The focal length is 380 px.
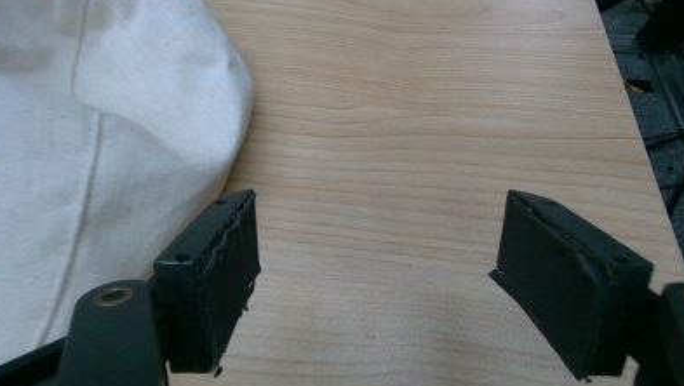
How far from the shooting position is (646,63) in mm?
1204

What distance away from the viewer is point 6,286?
0.335 feet

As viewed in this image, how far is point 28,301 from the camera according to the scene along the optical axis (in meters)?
0.102

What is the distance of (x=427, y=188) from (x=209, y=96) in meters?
0.100

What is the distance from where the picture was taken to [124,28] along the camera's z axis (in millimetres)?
176

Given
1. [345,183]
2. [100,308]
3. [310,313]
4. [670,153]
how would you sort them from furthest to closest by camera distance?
1. [670,153]
2. [345,183]
3. [310,313]
4. [100,308]

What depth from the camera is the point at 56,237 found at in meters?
0.106

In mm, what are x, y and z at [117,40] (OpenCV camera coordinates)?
(-106, -72, 178)

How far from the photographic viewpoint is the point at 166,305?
6.5 cm

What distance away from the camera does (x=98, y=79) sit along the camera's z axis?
17.8 centimetres

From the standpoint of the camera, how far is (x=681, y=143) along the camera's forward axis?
3.461 feet

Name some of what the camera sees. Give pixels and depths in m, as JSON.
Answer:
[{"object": "cap", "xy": [91, 145], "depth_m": 0.117}]

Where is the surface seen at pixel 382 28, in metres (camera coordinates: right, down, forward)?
(0.024, -0.097, 0.221)

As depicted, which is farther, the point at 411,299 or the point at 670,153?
the point at 670,153

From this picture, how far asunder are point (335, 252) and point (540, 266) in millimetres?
79

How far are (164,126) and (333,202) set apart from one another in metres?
0.078

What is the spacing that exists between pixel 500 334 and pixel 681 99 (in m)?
1.416

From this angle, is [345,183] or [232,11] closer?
[345,183]
